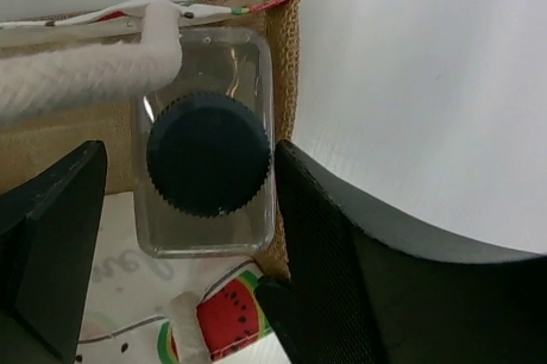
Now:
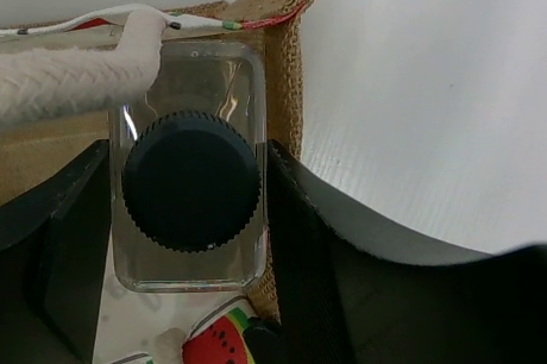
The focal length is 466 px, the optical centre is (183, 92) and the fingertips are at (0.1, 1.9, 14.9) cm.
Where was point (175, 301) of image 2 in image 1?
[188, 268]
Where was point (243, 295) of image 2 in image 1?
[251, 259]
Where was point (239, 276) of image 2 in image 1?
[250, 241]
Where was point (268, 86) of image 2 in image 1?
[273, 66]
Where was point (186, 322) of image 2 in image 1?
[199, 286]
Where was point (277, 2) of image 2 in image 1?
out of view
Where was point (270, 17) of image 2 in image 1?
out of view
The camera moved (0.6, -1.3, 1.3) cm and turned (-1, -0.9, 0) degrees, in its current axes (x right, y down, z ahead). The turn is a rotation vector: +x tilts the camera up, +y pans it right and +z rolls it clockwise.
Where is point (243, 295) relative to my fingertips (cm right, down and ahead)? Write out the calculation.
In image 1: (251, 259)
Lens distortion: small
With the camera's turn undone = (251, 259) rotated by (1, 0.9, 0) degrees = (258, 250)
Shift in y = 250 - 295 = -45 px
Pixels from centre = 250 - 92 = 158 px
Depth = (focal length * move down - pixels from centre * move ahead) / shift = (466 * (-1.3) - 158 * 1.3) / (-45) = (-605.8 - 205.4) / (-45) = -811.2 / (-45) = 18.0 cm
Right of the camera = (x - centre x) * depth / focal length = (243 - 183) * 18.0 / 466 = 2.3 cm
Down from the camera = (y - centre y) * depth / focal length = (295 - 92) * 18.0 / 466 = 7.8 cm
Offset = (right, down, depth) - fingertips = (2.3, 7.8, 18.0) - (0.1, 1.9, 14.9) = (2.2, 5.9, 3.1) cm
Between the fingers? no
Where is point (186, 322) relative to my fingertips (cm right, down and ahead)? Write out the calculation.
In image 1: (199, 286)
Lens distortion: small
With the camera's turn undone = (199, 286) rotated by (1, 0.9, 0) degrees = (206, 277)
Shift in y = 277 - 322 = -45 px
Pixels from centre = 277 - 92 = 185 px
Depth = (focal length * move down - pixels from centre * move ahead) / shift = (466 * (-1.3) - 185 * 1.3) / (-45) = (-605.8 - 240.5) / (-45) = -846.3 / (-45) = 18.8 cm
Right of the camera = (x - centre x) * depth / focal length = (186 - 183) * 18.8 / 466 = 0.1 cm
Down from the camera = (y - centre y) * depth / focal length = (322 - 92) * 18.8 / 466 = 9.3 cm
Offset = (right, down, depth) - fingertips = (0.1, 9.3, 18.8) - (0.1, 1.9, 14.9) = (0.0, 7.4, 3.9) cm
Between the fingers? no
